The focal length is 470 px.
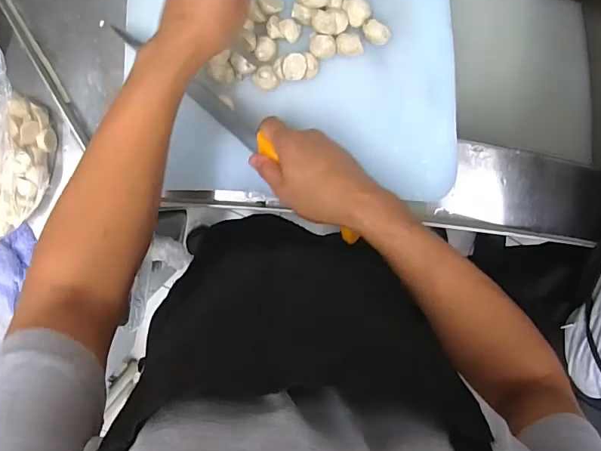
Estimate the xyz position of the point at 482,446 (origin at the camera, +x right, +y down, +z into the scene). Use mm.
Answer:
(103, 111, 214)

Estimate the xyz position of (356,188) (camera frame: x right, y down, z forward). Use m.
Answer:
(0.049, -0.032, 0.398)

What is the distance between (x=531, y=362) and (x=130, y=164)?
358 mm

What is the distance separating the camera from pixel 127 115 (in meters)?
0.348

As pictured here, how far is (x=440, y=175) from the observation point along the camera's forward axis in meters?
0.532

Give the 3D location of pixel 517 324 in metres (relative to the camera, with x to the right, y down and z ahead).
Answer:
(0.186, 0.075, 0.352)

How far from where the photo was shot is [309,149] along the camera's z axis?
1.358ft

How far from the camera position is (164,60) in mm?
363

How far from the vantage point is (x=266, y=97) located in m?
0.507

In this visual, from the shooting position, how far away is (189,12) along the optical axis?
1.207 feet

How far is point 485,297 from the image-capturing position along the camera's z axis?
361 mm

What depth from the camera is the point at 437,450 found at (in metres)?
0.208

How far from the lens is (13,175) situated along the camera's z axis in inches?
18.36
